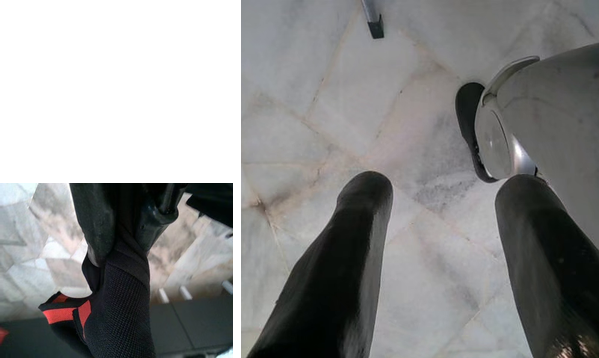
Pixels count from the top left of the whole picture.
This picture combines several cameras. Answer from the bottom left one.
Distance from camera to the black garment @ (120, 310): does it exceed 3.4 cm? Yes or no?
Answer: Yes
